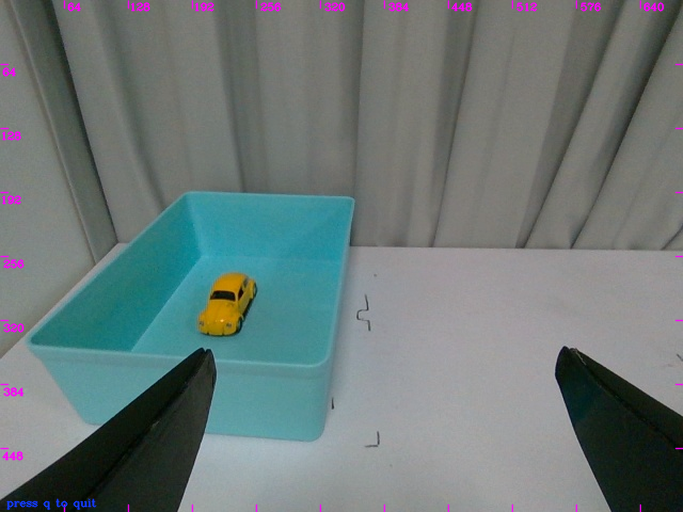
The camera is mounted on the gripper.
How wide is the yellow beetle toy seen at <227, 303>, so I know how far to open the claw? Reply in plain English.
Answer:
About 4.0 centimetres across.
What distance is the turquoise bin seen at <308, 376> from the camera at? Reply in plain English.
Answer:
Depth: 31.4 centimetres.
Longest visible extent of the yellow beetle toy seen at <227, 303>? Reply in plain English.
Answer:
7.8 centimetres, roughly.
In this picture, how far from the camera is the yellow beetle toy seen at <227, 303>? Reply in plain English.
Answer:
That's 47.1 centimetres.
